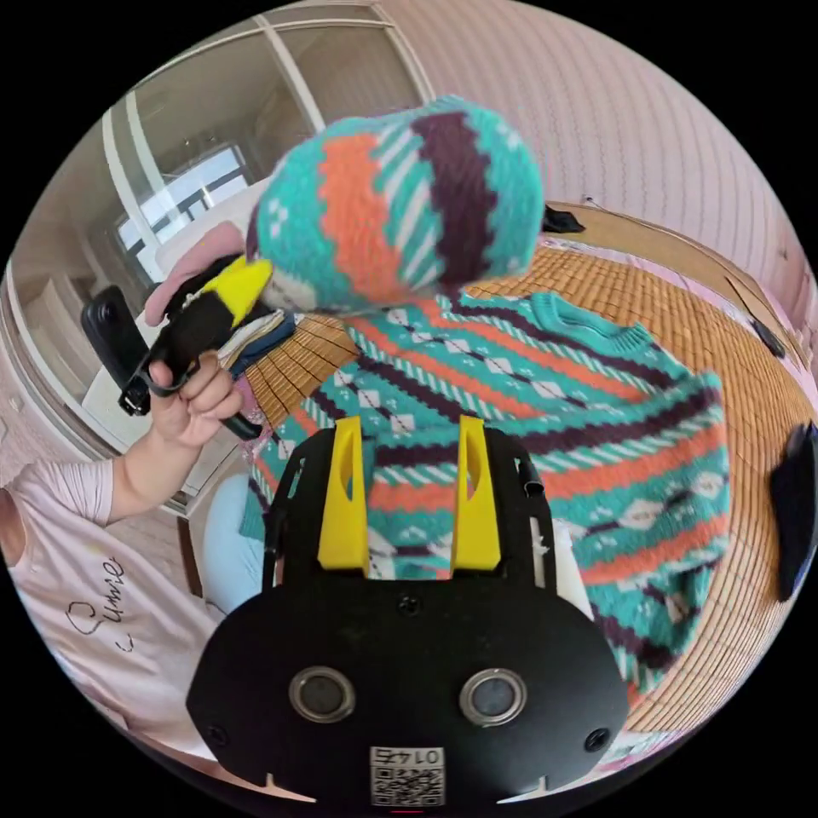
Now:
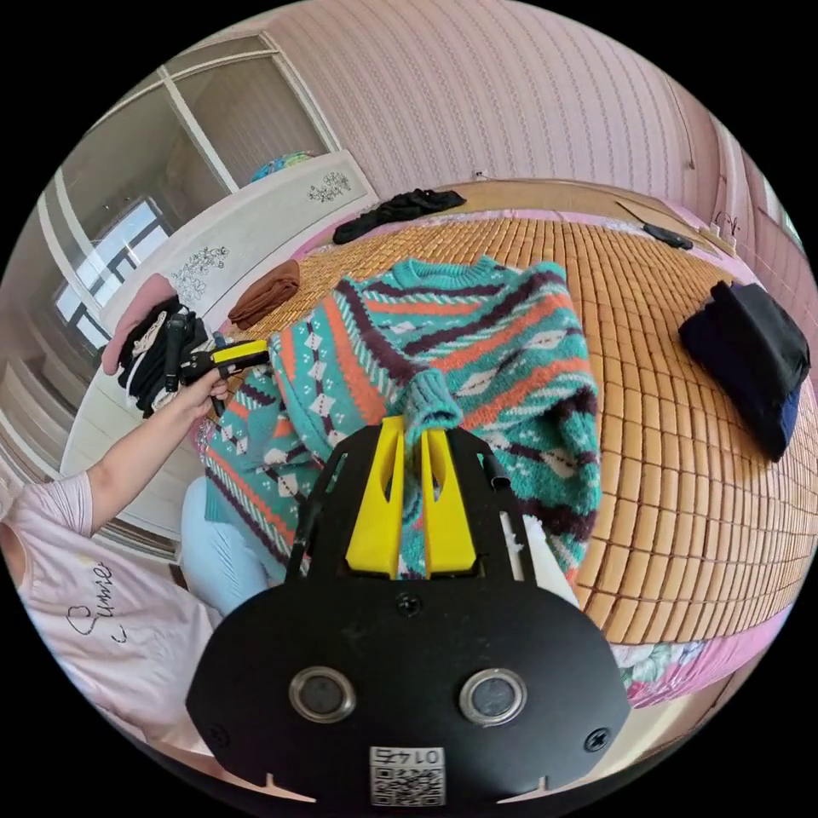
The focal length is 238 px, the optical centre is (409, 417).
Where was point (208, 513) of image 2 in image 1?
[243, 527]
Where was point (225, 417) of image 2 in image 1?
[287, 429]
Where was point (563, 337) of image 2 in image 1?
[721, 487]
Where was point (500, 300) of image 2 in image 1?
[669, 404]
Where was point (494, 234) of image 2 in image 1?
[630, 288]
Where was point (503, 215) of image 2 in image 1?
[631, 262]
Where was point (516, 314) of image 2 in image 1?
[683, 433]
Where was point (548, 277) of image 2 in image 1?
[715, 397]
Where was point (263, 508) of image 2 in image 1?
hidden
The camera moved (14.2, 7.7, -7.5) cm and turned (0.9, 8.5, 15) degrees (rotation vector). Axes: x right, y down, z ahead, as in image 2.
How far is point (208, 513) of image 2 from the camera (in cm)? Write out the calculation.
Same point in image 1: (243, 527)
Lens distortion: too large to triangulate
Estimated depth: about 37.9 cm
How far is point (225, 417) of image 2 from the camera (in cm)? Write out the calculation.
Same point in image 1: (287, 429)
Lens distortion: too large to triangulate
Estimated depth: about 41.4 cm
